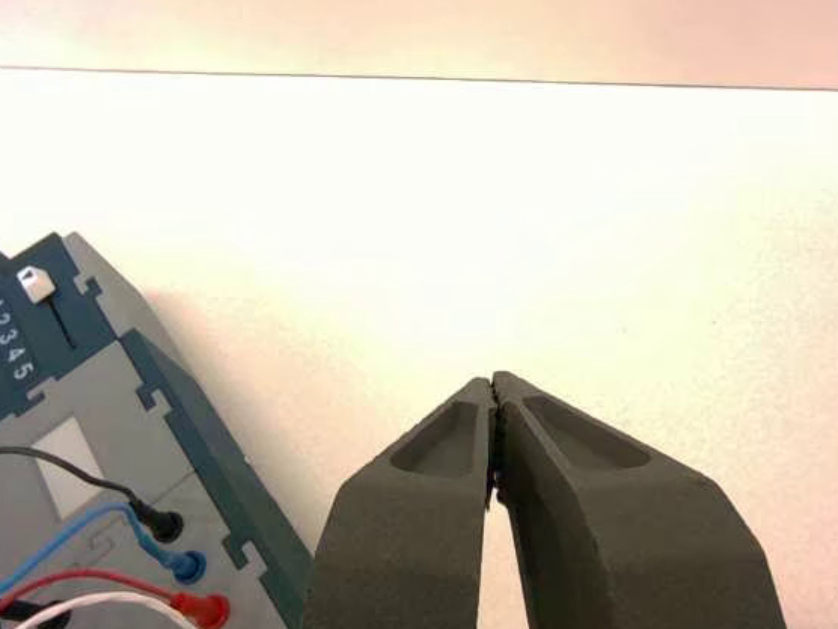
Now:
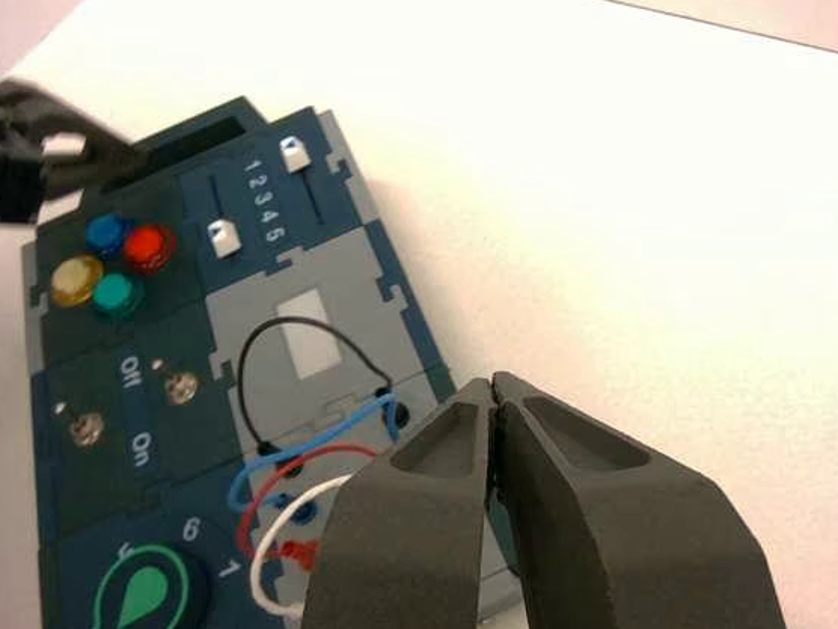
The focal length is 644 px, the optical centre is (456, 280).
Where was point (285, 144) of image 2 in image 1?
[22, 275]
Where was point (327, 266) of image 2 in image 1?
[81, 389]
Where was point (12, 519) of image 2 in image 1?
out of view
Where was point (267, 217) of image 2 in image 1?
[13, 356]
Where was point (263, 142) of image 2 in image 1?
[4, 279]
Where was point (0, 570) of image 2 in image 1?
out of view
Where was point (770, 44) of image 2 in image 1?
[505, 90]
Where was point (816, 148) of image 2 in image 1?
[559, 171]
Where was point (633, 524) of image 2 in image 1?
on the gripper
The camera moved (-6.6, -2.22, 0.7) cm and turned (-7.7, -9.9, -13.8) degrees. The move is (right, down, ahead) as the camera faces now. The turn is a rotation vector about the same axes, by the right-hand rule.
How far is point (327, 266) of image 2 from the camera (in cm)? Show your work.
Match in image 1: (81, 389)
Lens distortion: small
Corrected for the turn = (81, 389) rotated by (7.7, 9.9, 13.8) degrees = (215, 225)
Shift in x = 215 - 327 = -112 px
Pixels from centre = 215 - 456 = -241 px
Depth = (focal length * move right - pixels from centre * move ahead) / shift = (644 * (-6.6) - (-241) * 0.7) / (-112) = (-4250.4 - (-168.7)) / (-112) = -4081.7 / (-112) = 36.4 cm
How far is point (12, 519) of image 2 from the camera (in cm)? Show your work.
Match in image 1: out of view, so can't triangulate
Depth ~ 40.9 cm
